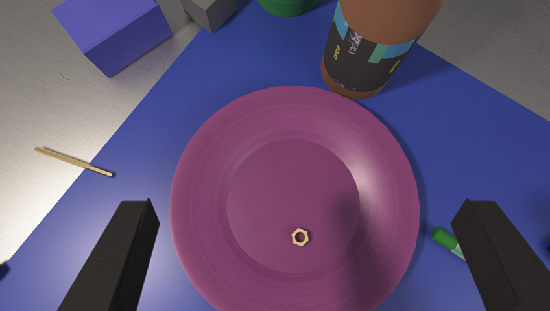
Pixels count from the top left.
side offset from the gripper to the block located at (113, 30) - left 112 millimetres
the bottle side relative to gripper (left/right) - right
distance from camera to the bottle - 178 millimetres
gripper tip distance to the driver bit - 195 millimetres
forward fingertip travel left to the nut - 55 millimetres
